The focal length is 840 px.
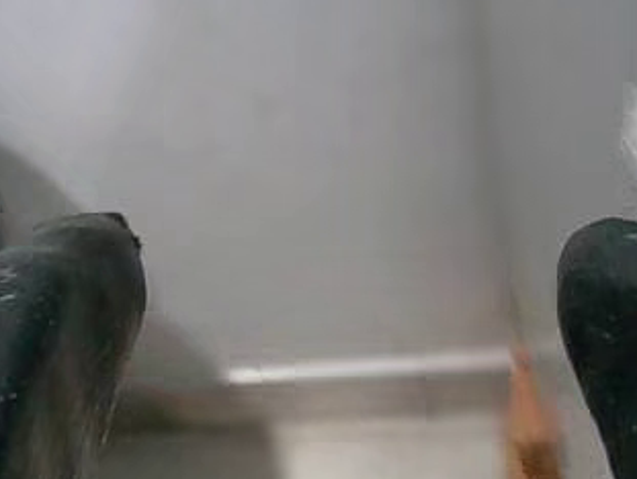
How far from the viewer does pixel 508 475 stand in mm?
904

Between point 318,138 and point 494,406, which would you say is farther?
point 494,406

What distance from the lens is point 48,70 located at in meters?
0.80

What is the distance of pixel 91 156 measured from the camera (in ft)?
2.79

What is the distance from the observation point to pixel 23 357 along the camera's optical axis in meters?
0.07

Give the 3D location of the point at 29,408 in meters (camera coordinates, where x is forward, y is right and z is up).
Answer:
(0.064, -0.022, -0.013)

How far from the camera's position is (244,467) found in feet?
3.27

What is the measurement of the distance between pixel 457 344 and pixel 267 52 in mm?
391

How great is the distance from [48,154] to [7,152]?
0.04 metres

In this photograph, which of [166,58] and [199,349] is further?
[199,349]

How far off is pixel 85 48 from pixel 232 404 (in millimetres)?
473

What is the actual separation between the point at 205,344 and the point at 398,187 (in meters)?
0.32

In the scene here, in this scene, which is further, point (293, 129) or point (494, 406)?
point (494, 406)

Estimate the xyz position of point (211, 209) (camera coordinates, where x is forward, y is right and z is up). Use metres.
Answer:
(0.870, -0.112, 0.031)

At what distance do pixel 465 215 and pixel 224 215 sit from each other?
0.816 feet

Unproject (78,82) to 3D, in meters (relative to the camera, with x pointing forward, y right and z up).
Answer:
(0.806, -0.235, 0.153)

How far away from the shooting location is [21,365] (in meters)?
0.06

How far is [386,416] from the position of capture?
1.00 m

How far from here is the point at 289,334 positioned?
0.96m

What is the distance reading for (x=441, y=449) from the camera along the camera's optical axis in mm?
959

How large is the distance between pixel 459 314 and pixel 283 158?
0.26 m
